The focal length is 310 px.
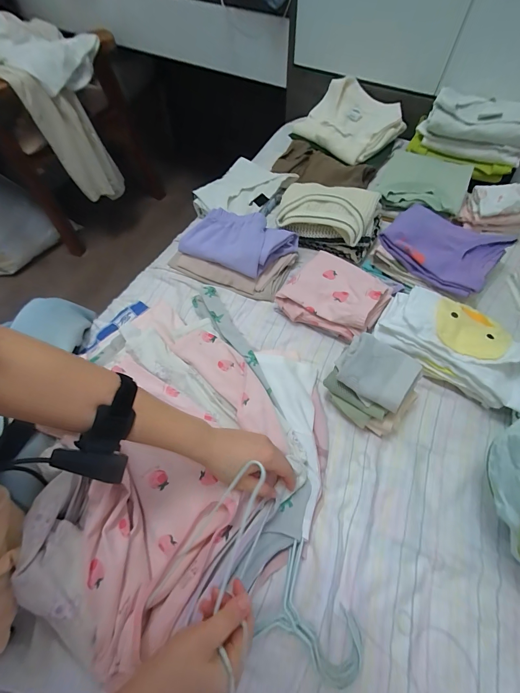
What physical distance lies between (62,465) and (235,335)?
34.5cm

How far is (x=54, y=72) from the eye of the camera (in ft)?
3.16

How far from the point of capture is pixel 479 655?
1.180ft

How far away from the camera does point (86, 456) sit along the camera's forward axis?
0.31 m

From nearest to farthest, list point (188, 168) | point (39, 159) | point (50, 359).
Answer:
1. point (50, 359)
2. point (39, 159)
3. point (188, 168)

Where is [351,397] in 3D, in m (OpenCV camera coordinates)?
(0.137, 0.077, 0.461)

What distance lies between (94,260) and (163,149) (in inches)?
24.87

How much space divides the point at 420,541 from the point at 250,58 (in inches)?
47.95

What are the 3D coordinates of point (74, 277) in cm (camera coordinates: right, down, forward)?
(-86.6, -32.3, 143.3)

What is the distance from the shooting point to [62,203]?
4.707 feet

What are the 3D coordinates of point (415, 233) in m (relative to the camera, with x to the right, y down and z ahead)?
(0.308, -0.224, 0.608)

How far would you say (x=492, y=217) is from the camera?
24.79 inches

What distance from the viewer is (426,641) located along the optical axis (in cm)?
37.4

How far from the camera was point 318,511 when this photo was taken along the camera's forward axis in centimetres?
44.0

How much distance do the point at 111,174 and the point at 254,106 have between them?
640 mm

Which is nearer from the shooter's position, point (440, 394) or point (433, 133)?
point (440, 394)

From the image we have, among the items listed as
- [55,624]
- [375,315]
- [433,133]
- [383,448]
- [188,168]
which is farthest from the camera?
[188,168]

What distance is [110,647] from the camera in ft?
1.10

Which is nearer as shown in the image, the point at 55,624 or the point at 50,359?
the point at 50,359

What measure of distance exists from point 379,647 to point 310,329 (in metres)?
0.46

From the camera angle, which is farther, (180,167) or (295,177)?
(180,167)

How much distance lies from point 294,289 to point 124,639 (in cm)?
53.9

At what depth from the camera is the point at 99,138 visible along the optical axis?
116.4cm
